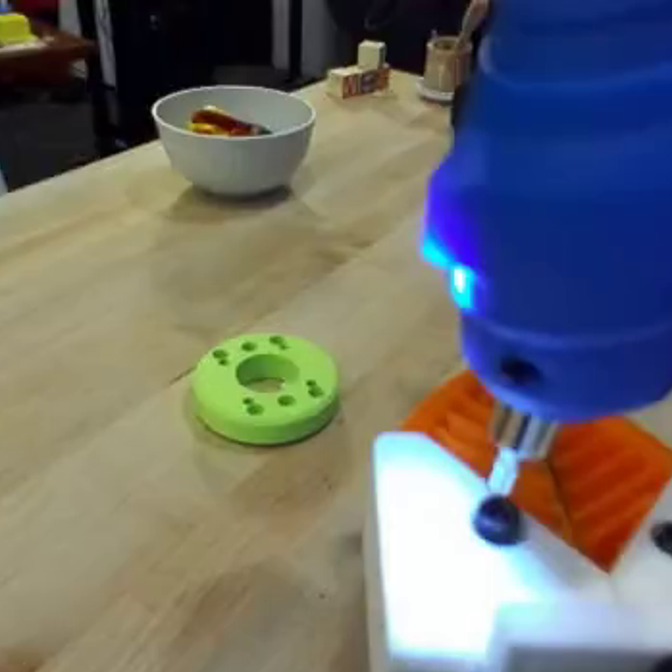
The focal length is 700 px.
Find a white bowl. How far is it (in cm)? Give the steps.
Location: (235, 164)
Edges: (160, 141), (309, 141)
Span in the image = 309 − 160 = 149 px
True span ≈ 13.2 cm
Depth = focal length × true span ÷ span in the image = 700 × 13.2 ÷ 149 = 62.0 cm
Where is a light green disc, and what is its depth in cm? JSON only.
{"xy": [266, 386], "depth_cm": 43.9}
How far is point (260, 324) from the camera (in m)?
0.50
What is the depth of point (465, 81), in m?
0.91
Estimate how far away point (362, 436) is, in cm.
41.5
